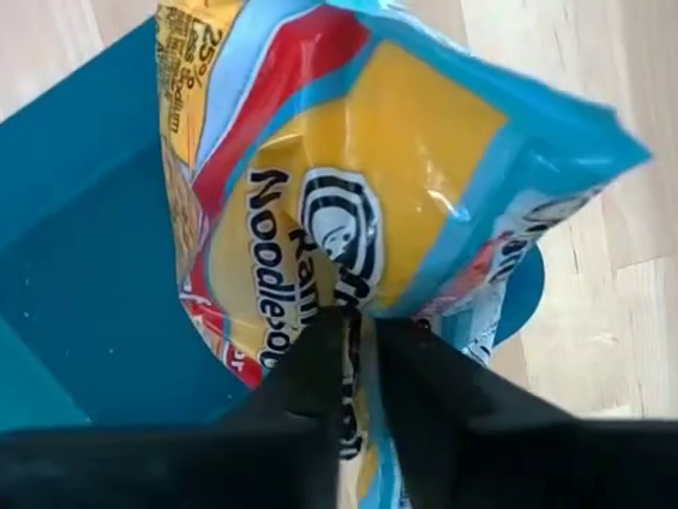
The gripper is lined up with the teal bin at [36, 337] once it moves 5.0 inches left and 1.6 inches down.
The approach depth from the fingertips to the teal bin at [36, 337] is about 2.6 inches.
